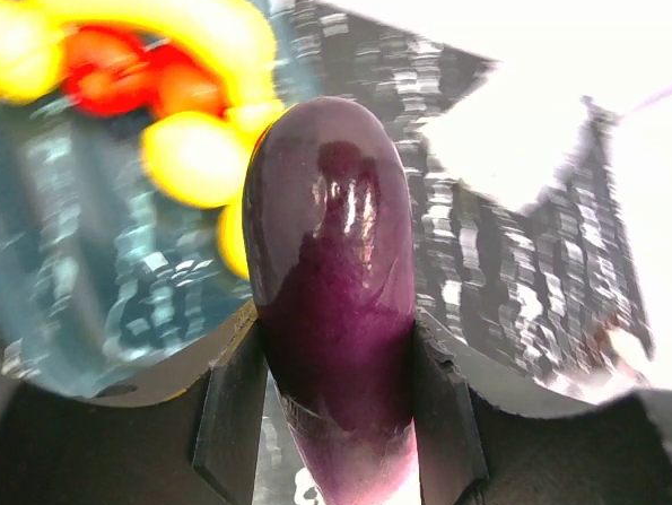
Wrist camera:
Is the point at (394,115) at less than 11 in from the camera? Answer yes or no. No
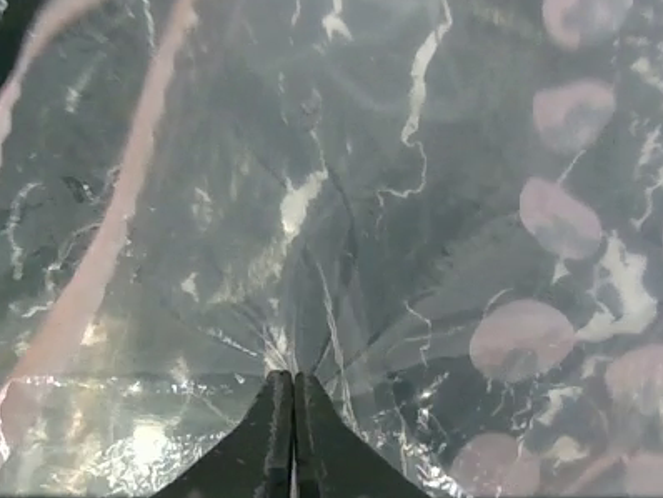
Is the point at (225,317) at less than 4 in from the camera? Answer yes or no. No
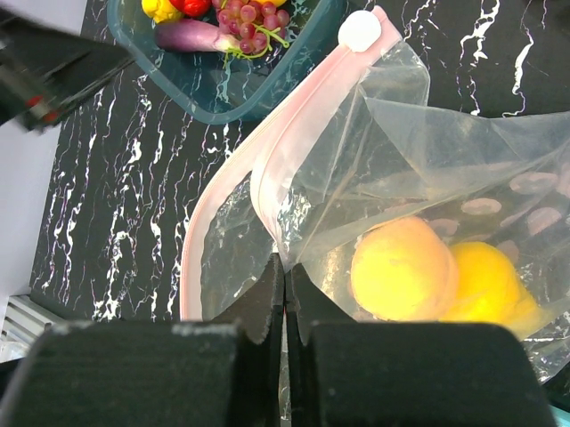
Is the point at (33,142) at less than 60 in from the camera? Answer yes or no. Yes
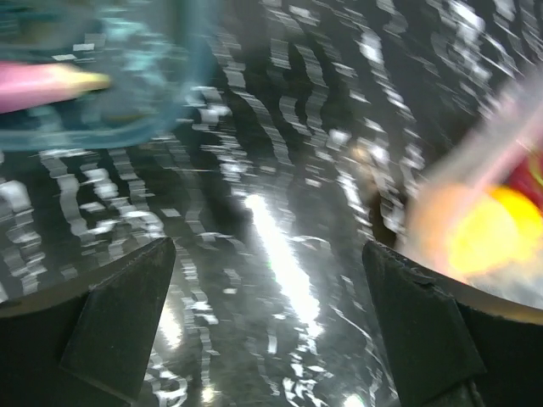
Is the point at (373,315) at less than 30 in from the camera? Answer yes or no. Yes
